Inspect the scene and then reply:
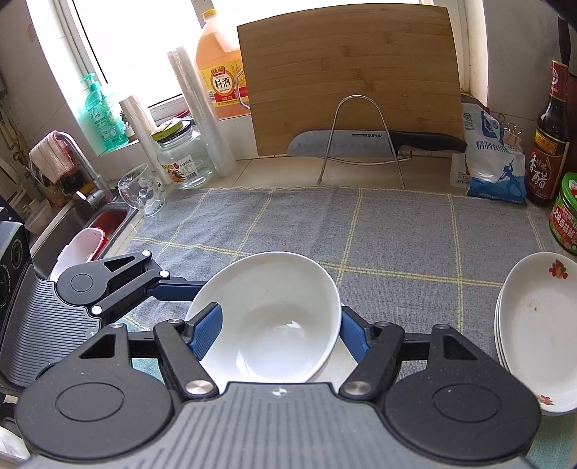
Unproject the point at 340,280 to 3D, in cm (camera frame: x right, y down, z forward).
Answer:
(7.5, 3.9, 31.5)

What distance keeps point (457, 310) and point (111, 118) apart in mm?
952

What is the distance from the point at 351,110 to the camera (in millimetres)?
369

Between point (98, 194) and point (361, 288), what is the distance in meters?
0.745

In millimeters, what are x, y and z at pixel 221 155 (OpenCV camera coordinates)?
(-119, -194, 532)

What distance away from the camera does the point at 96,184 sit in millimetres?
644

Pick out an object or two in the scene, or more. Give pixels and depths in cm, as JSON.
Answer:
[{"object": "grey cloth", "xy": [360, 231], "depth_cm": 35.9}]

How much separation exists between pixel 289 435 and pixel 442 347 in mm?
58

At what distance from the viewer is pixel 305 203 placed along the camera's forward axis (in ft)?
1.396

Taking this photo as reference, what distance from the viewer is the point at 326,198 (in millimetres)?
422

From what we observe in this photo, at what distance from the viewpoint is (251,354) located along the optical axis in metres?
0.165

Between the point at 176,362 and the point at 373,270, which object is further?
the point at 373,270

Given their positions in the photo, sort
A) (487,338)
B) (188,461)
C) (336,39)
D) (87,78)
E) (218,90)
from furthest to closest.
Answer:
1. (87,78)
2. (218,90)
3. (336,39)
4. (487,338)
5. (188,461)

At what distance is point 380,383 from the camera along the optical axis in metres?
0.057

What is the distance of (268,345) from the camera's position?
0.167 m

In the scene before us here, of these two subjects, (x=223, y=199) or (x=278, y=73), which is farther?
(x=223, y=199)

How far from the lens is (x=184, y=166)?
1.712ft
